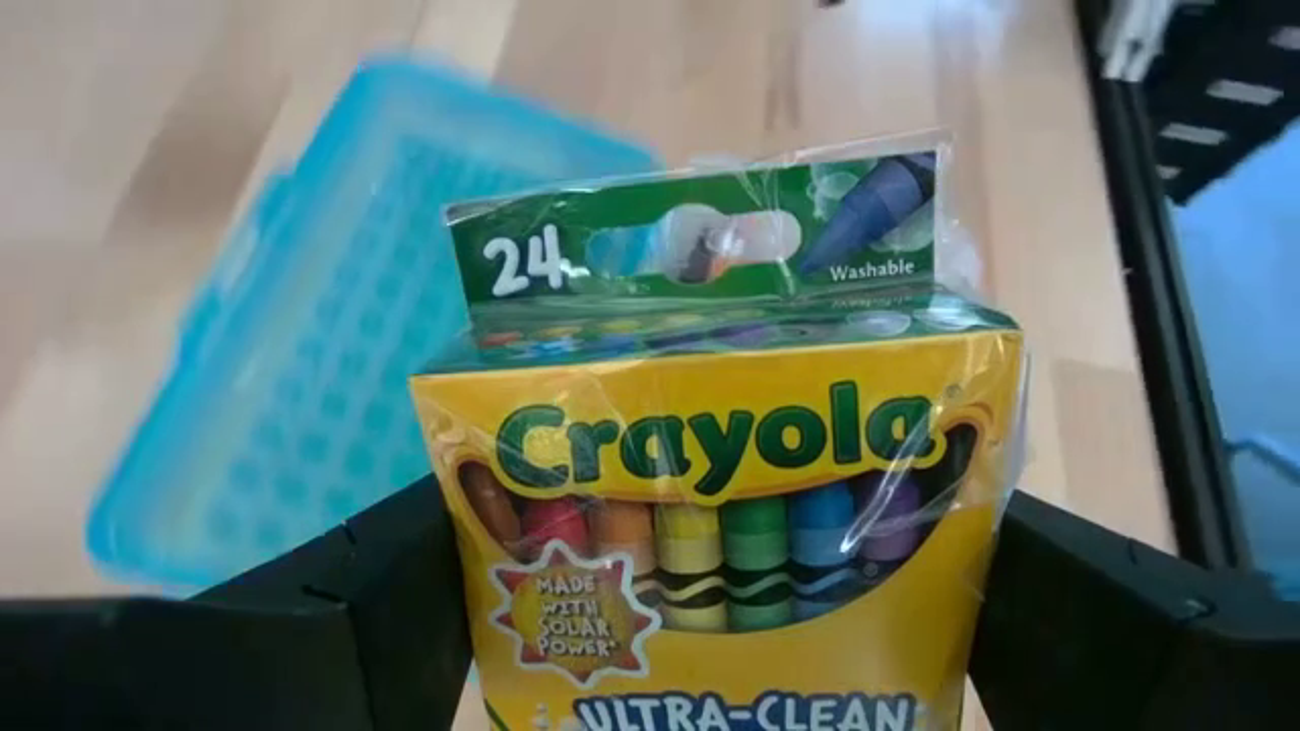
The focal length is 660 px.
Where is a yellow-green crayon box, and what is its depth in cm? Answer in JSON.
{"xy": [720, 417], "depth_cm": 7.2}
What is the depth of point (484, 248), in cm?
9.2
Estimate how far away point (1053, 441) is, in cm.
27.8
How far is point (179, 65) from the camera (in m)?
0.32
